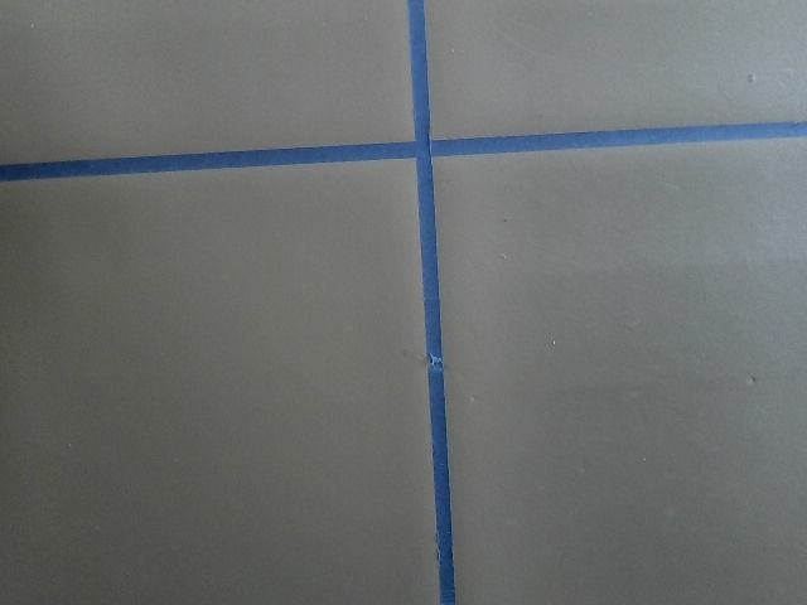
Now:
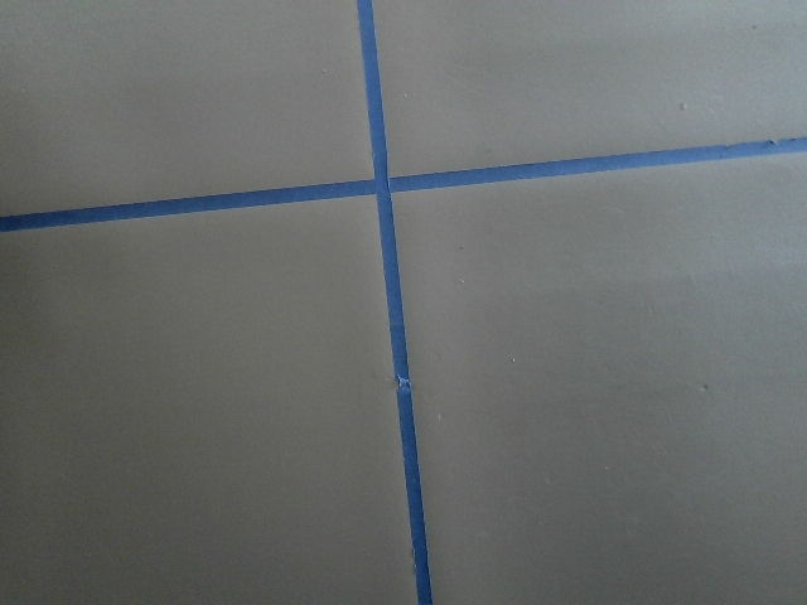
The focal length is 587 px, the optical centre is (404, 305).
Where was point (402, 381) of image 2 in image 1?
[435, 360]
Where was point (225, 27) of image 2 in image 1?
out of view
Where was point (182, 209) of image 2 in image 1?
[203, 165]
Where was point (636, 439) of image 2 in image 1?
[676, 430]
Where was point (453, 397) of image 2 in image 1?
[487, 379]
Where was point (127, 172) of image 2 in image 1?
[145, 121]
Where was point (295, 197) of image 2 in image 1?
[328, 157]
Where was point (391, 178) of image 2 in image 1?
[433, 141]
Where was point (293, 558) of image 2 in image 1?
[311, 541]
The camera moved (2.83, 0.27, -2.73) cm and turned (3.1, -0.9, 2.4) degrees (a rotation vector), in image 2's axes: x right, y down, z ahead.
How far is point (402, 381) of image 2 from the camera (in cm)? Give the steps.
Same point in image 1: (435, 360)
Lens distortion: small
Corrected for the turn = (435, 360) rotated by (-3.1, 0.9, -2.4) degrees = (447, 391)
Disparity in x = 447 - 402 = 45 px
Pixels from centre = 447 - 404 = 43 px
Depth = (focal length · move right - pixels from centre · move ahead) / disparity = (587 · 2.83 - 43 · (-2.73)) / 45 = (1661.21 - (-117.39)) / 45 = 1778.6 / 45 = 39.5 cm
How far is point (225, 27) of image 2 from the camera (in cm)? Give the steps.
Same point in image 1: out of view, so can't triangulate
Depth by eye ≈ 38.9 cm
